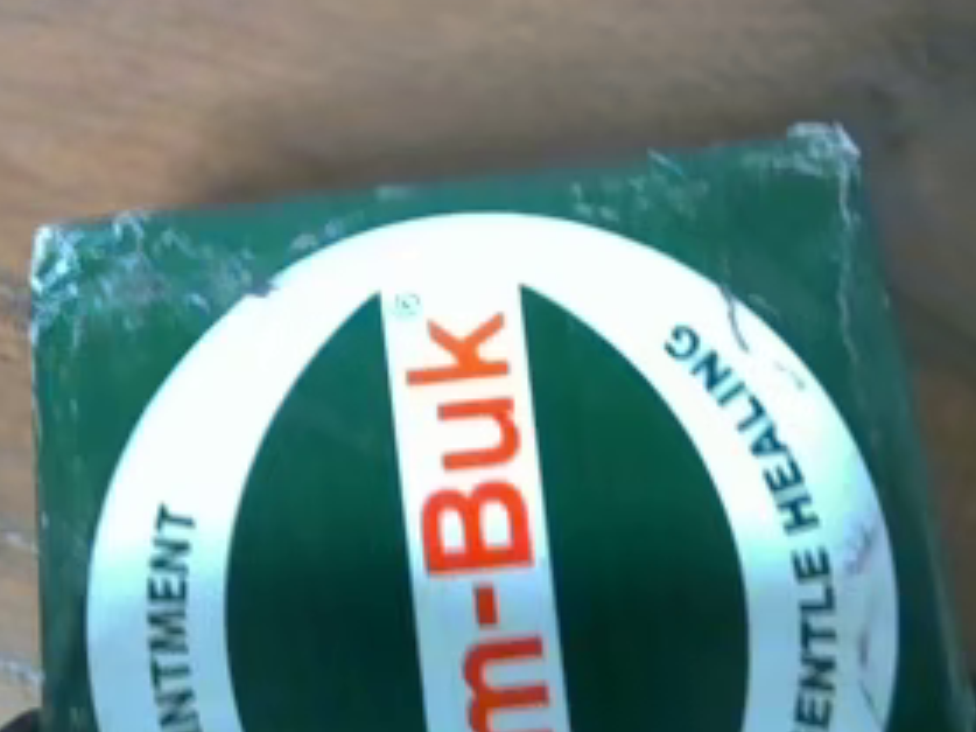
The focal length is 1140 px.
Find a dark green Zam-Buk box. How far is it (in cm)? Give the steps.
Position in the image: (515, 716)
Endpoints: (45, 628), (935, 566)
Span in the image = sqrt((935 - 45)^2 + (628 - 566)^2) = 892 px
Real span: about 6.0 cm
Depth = focal length * real span / span in the image = 1140 * 6.0 / 892 = 7.7 cm
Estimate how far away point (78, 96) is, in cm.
11.2
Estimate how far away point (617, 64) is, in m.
0.112
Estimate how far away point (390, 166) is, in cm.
11.1
